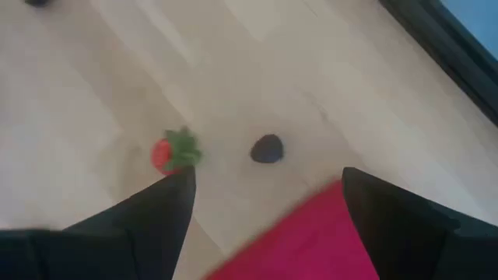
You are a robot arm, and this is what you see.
Nudge the strawberry at (171, 152) a little rightward in the picture: are the dark berry and the strawberry at (171, 152) then closer together or further apart?
Answer: closer together
Moving sideways at a steady speed, the strawberry at (171, 152) would exit the picture quickest by heading which way, right or left?
Answer: left
